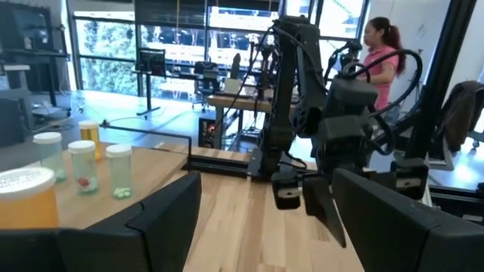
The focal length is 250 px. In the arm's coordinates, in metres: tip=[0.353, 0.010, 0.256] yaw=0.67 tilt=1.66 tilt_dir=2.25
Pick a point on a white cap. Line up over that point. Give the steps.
White cap: pixel (24, 181)
Spot straight below the gripper: below the picture
Gap right in the picture ≈ -0.176 m
Gap up in the picture ≈ 0.069 m
Picture right, in the arm's axes = (cos(yaw), sin(yaw)) = (cos(0.67), sin(0.67)) = (0.784, 0.621)
Picture up, in the arm's axes = (-sin(yaw), cos(yaw)) = (-0.621, 0.784)
Move = gap right × picture right + gap up × picture up = -0.176 × (0.784, 0.621) + 0.069 × (-0.621, 0.784) = (-0.181, -0.055) m
New position = tip + move = (0.353, 0.010) + (-0.181, -0.055) = (0.172, -0.045) m
Length of the move = √((-0.181)² + (-0.055)²) = 0.189 m
Lined up before moving (within 0.02 m)? 0.189 ≥ 0.02, so no
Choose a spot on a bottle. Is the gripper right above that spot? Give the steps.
Bottle: pixel (81, 148)
Spot straight below the gripper: below the picture
Gap right in the picture ≈ -0.192 m
Gap up in the picture ≈ 0.161 m
Picture right, in the arm's axes = (cos(yaw), sin(yaw)) = (cos(0.67), sin(0.67)) = (0.784, 0.621)
Picture up, in the arm's axes = (-sin(yaw), cos(yaw)) = (-0.621, 0.784)
Move = gap right × picture right + gap up × picture up = -0.192 × (0.784, 0.621) + 0.161 × (-0.621, 0.784) = (-0.251, 0.007) m
New position = tip + move = (0.353, 0.010) + (-0.251, 0.007) = (0.102, 0.017) m
Length of the move = √((-0.251)² + 0.007²) = 0.251 m
Lined up (within 0.02 m)? 0.251 ≥ 0.02, so no
